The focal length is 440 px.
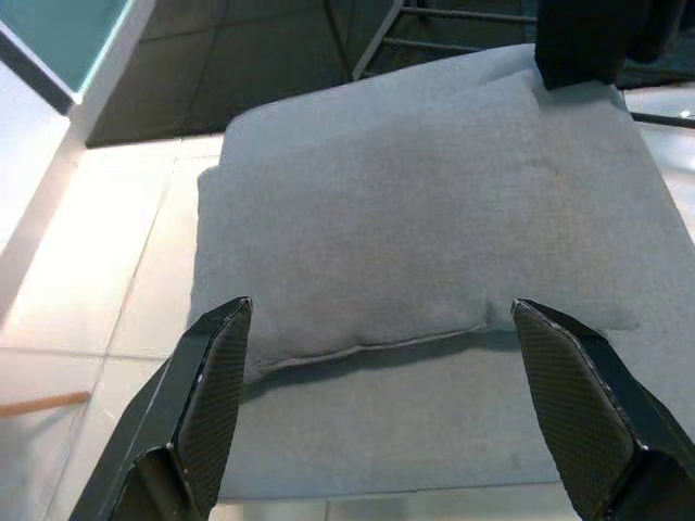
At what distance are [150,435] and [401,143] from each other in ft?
1.22

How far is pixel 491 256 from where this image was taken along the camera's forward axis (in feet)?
1.14

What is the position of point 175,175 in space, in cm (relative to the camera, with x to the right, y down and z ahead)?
(-47.8, -22.8, 122.3)

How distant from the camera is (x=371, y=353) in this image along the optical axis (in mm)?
436

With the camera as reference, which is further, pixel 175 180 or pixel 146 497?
pixel 175 180

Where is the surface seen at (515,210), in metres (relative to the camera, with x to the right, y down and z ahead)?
(0.134, -0.038, 0.351)

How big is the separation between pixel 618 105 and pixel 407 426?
1.333ft

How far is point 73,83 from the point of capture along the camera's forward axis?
1349mm

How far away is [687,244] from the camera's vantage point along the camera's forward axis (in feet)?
1.37

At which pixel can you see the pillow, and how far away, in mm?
(379, 239), 373 mm

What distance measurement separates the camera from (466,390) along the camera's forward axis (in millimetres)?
400

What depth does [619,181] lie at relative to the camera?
0.41 metres

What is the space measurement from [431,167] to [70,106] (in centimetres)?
137.6

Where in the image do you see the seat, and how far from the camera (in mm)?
(434, 430), 395 mm

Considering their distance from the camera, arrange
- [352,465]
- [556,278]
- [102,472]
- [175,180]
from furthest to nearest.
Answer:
[175,180], [352,465], [556,278], [102,472]

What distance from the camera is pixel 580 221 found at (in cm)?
34.2

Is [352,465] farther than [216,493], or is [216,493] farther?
[352,465]

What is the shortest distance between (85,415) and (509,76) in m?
1.04

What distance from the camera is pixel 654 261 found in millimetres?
399
